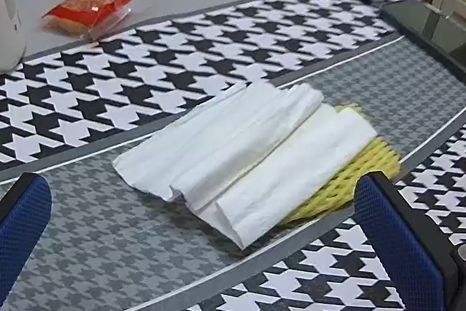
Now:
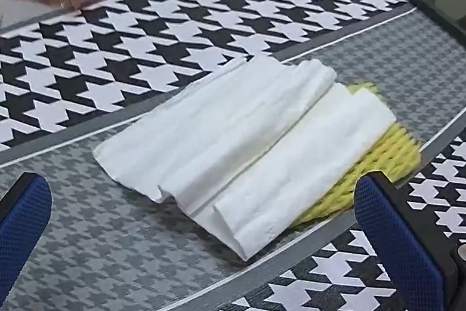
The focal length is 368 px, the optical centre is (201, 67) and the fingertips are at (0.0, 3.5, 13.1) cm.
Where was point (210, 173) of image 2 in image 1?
[212, 176]
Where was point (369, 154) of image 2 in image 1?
[352, 163]
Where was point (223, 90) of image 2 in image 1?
[225, 111]
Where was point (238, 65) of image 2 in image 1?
[238, 91]
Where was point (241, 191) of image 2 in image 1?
[239, 191]
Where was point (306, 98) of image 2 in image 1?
[296, 116]
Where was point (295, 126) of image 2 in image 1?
[286, 140]
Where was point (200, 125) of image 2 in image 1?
[204, 140]
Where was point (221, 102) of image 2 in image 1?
[223, 121]
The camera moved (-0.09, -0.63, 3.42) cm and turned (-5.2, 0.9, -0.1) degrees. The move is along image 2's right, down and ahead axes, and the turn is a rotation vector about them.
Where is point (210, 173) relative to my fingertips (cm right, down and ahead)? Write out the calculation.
Same point in image 1: (212, 176)
Lens distortion: small
Without the rotation = (212, 176) rotated by (5.2, -0.9, 0.1) degrees = (206, 141)
Parallax in y = 141 - 173 = -32 px
Pixels from centre = 141 - 67 = 74 px
Depth = (focal length · move down - pixels from centre · move ahead) / parallax = (368 · (-0.63) - 74 · 3.42) / (-32) = (-231.84 - 253.08) / (-32) = -484.92 / (-32) = 15.2 cm
Right of the camera = (x - centre x) · depth / focal length = (210 - 201) · 15.2 / 368 = 0.4 cm
Down from the camera = (y - centre y) · depth / focal length = (173 - 67) · 15.2 / 368 = 4.4 cm
From the fingertips = (right, down, depth) - fingertips = (0.4, 4.4, 15.2) - (0.0, 3.5, 13.1) = (0.4, 0.9, 2.1) cm
Between the fingers? no
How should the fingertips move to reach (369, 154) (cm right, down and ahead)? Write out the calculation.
Same point in image 1: (352, 163)
Lens distortion: too large to triangulate
Estimated depth ≈ 17.6 cm
Right of the camera ≈ 8.9 cm
Down from the camera ≈ 4.6 cm
From the fingertips = (right, down, depth) - fingertips = (8.9, 4.6, 17.6) - (0.0, 3.5, 13.1) = (8.9, 1.1, 4.5) cm
Between the fingers? no
